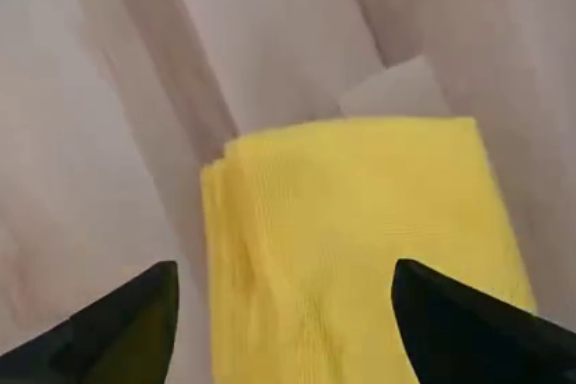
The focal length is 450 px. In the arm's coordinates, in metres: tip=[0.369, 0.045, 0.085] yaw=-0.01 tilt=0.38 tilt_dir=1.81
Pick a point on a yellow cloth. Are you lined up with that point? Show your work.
Yellow cloth: pixel (339, 198)
Spot straight below the gripper: (292, 251)
Gap right in the picture ≈ 0.019 m
Gap up in the picture ≈ 0.022 m
Picture right, in the arm's axes = (cos(yaw), sin(yaw)) = (cos(-0.01), sin(-0.01)) = (1.000, -0.010)
Picture up, in the arm's axes = (-sin(yaw), cos(yaw)) = (0.010, 1.000)
Move = gap right × picture right + gap up × picture up = 0.019 × (1.000, -0.010) + 0.022 × (0.010, 1.000) = (0.019, 0.022) m
Target = tip + move = (0.369, 0.045) + (0.019, 0.022) = (0.388, 0.067) m
Length of the move = √(0.019² + 0.022²) = 0.029 m
Lined up (within 0.02 m)? 0.029 ≥ 0.02, so no
